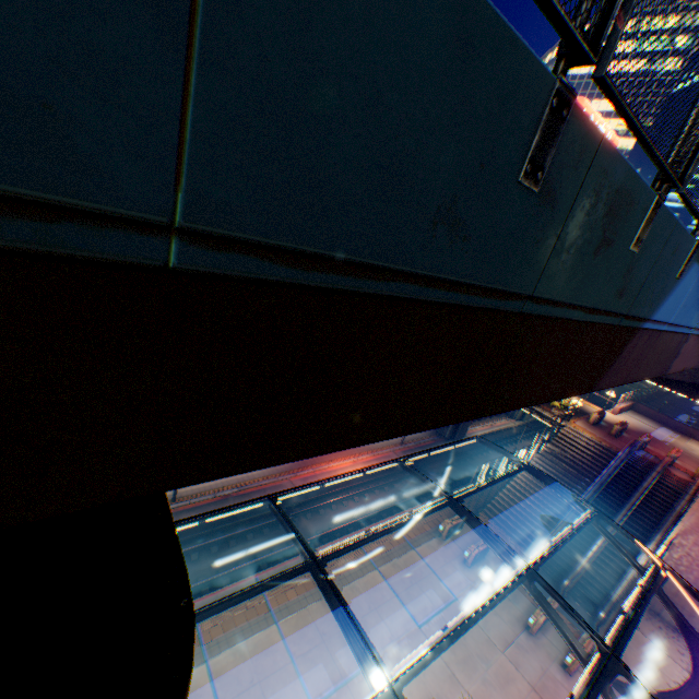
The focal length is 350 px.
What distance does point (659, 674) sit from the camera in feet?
58.3

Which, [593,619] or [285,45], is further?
[593,619]

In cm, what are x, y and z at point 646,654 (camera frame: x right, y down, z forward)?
(1576, 1623, 1858)

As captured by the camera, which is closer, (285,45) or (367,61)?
(285,45)

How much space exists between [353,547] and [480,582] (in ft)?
41.8

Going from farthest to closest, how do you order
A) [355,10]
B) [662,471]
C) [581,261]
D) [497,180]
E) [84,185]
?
1. [662,471]
2. [581,261]
3. [497,180]
4. [355,10]
5. [84,185]

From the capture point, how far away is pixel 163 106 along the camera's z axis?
1098 mm

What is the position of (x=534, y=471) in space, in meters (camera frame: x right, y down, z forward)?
(10.26, 6.75, 19.38)

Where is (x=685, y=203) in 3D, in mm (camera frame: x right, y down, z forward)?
(3761, -1633, 3914)

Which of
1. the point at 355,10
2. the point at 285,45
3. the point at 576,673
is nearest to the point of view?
the point at 285,45

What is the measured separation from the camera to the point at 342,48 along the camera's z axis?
132 cm

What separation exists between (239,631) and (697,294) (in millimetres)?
18978

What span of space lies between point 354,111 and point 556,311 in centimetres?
295

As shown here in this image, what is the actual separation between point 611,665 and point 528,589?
272 centimetres

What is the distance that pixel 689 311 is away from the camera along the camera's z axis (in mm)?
7121

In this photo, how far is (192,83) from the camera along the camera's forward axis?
1115mm

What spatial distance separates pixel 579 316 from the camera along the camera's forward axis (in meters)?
3.89

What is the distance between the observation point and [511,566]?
43.0ft

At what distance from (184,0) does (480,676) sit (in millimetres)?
22149

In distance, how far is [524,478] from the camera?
26.6 m

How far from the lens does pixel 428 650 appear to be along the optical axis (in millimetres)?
9227

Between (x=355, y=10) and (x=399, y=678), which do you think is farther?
(x=399, y=678)

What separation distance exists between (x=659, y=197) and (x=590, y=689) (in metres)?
13.0
